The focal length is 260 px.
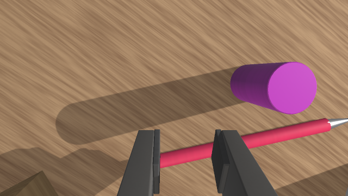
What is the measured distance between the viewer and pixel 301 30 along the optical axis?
0.139m

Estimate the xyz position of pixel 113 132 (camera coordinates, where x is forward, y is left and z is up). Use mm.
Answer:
(134, 32, -18)

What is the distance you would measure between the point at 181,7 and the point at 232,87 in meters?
0.049

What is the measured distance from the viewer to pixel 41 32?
125 mm

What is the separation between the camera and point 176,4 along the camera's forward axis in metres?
0.131

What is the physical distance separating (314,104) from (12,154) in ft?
0.533

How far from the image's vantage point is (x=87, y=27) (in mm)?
127

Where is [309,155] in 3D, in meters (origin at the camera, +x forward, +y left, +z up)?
(0.147, -0.078, -0.033)

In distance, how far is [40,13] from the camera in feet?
0.408

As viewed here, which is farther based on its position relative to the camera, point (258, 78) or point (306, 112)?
point (306, 112)

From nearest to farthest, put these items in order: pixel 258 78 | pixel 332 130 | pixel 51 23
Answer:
pixel 258 78, pixel 51 23, pixel 332 130

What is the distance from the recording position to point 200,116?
138mm

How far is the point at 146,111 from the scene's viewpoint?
13.5cm

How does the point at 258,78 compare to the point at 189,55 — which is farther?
the point at 189,55

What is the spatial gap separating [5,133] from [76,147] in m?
0.035

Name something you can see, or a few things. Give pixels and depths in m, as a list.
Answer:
- pen [253,140]: 0.135 m
- cylinder [276,86]: 0.096 m

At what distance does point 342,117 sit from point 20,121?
0.571 feet

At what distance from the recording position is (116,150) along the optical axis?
0.444 ft
